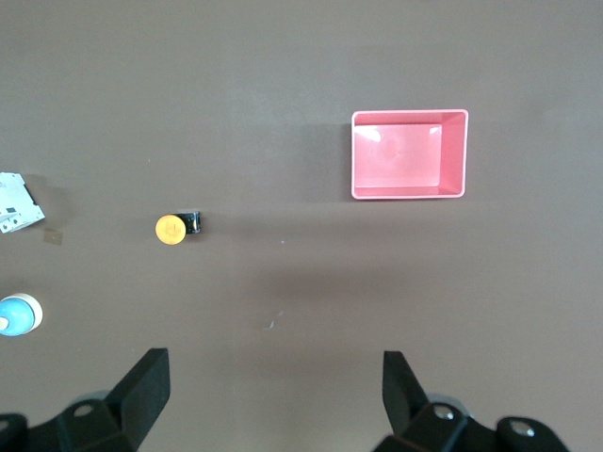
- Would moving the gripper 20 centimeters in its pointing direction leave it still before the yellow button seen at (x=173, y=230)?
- Yes.
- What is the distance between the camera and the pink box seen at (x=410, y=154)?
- I'd say 52.4 centimeters.
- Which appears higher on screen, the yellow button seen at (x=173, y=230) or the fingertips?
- The yellow button seen at (x=173, y=230) is higher in the picture.
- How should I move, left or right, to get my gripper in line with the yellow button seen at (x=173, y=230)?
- Easy: left.
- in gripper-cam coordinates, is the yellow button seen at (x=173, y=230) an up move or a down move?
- Shift up.
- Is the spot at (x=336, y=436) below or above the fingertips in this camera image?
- In the camera image, the spot at (x=336, y=436) is below the fingertips.
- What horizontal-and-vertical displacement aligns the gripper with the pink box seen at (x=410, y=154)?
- Translate 16.8 centimeters right and 12.2 centimeters up.
